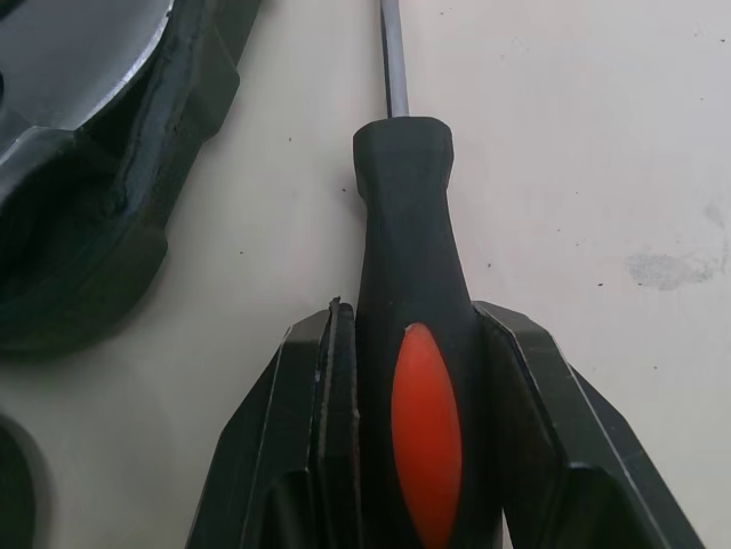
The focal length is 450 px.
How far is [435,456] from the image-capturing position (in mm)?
70

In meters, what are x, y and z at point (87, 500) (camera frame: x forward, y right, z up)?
(0.092, -0.058, -0.048)

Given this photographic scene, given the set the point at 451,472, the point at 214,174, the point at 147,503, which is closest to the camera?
the point at 451,472

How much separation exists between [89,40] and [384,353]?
3.58 inches

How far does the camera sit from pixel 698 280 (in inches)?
4.16

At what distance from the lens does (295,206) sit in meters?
0.112

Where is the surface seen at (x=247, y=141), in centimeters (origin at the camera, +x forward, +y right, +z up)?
(11.8, -3.1, 3.4)

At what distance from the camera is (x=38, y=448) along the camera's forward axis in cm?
9.5

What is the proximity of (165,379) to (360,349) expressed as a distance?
0.154 ft

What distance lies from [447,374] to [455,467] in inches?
0.58

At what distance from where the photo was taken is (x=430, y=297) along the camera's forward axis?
0.083 meters

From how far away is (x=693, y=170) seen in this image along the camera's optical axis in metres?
0.114

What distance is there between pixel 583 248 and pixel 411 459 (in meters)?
0.070

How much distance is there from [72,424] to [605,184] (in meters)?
0.139

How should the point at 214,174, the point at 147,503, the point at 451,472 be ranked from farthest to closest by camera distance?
the point at 214,174 > the point at 147,503 > the point at 451,472

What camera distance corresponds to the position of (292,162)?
0.116 meters

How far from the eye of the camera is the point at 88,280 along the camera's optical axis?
8.3 centimetres

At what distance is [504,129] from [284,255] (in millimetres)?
67

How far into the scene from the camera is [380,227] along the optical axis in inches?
3.56

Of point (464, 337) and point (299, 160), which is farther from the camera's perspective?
point (299, 160)

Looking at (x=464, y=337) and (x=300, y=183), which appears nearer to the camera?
(x=464, y=337)

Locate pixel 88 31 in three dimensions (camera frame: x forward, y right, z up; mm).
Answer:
(96, -60, 52)

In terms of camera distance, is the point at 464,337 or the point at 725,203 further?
the point at 725,203
